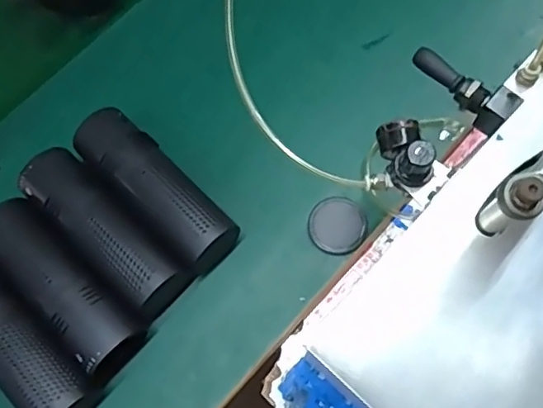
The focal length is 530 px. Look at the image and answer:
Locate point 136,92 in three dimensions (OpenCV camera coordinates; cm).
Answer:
(-13.2, -10.9, 51.8)

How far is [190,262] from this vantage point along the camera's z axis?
0.422 metres

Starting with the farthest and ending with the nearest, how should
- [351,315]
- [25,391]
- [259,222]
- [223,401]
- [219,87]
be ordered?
[219,87] > [259,222] > [223,401] > [25,391] > [351,315]

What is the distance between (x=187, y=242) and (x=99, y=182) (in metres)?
0.096

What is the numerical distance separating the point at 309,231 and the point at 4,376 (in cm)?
26.8

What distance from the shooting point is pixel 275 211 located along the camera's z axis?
1.602 ft

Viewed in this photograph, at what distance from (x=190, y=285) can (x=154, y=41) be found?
264 millimetres

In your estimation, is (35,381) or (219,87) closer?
(35,381)

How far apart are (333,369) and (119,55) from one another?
0.391 metres

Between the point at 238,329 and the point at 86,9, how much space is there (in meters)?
0.387

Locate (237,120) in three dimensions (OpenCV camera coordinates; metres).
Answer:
(-0.034, -0.084, 0.533)

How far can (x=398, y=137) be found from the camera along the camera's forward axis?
1.288 ft

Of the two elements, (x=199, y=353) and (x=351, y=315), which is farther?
(x=199, y=353)

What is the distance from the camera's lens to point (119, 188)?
445mm

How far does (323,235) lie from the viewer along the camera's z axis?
0.472 meters

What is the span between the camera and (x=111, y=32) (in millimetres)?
552

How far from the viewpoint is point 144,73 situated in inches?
21.20

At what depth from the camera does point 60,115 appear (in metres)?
0.505

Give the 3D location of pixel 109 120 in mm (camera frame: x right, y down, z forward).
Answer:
(-142, -73, 462)

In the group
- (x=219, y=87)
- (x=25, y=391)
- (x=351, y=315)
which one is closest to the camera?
(x=351, y=315)

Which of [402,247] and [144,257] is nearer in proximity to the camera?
[402,247]

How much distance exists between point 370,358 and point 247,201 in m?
0.214

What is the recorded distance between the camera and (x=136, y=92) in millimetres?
518
